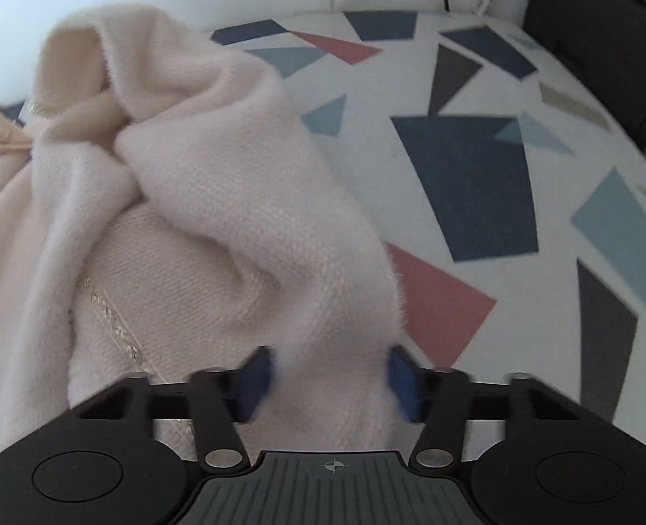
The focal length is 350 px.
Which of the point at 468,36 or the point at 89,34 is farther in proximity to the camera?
the point at 468,36

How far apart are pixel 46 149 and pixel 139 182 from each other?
8.3cm

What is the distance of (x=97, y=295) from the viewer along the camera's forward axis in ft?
0.51

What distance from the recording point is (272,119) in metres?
0.20

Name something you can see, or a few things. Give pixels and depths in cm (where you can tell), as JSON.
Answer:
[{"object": "sweater", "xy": [179, 221], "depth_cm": 16.6}, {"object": "black box", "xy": [611, 54]}, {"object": "tabletop", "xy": [481, 182], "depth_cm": 23.1}]

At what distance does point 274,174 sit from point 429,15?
0.43 m

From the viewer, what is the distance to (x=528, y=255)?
7.79 inches

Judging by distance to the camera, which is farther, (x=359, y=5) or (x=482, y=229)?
(x=359, y=5)

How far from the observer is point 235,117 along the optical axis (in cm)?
19.4

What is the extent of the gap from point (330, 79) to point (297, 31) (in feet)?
0.47

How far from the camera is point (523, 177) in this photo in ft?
0.76

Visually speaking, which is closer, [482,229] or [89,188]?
[89,188]

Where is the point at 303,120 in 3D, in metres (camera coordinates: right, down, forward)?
(-0.016, -0.117, 0.279)

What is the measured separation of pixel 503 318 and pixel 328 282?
113 millimetres

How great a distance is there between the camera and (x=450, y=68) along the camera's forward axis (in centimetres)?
31.9

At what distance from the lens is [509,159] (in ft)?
0.80

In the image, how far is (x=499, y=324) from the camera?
177 mm

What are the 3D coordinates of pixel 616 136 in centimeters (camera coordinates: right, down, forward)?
(30.4, -13.3, 26.2)
